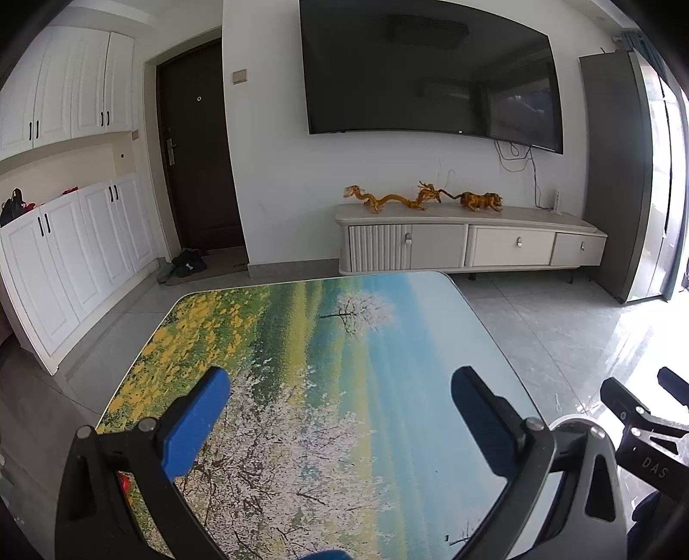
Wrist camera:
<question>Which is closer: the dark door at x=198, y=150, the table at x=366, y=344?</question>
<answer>The table.</answer>
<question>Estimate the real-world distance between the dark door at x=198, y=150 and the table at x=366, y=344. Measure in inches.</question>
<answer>~87.9 in.</answer>
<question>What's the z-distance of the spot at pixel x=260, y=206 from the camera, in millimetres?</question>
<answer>~1423 mm.</answer>
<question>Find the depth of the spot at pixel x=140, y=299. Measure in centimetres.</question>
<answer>~156.0 cm.</answer>
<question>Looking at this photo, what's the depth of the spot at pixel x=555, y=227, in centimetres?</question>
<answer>~109.3 cm.</answer>
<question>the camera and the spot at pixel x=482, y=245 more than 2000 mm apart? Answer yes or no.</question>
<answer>No.</answer>
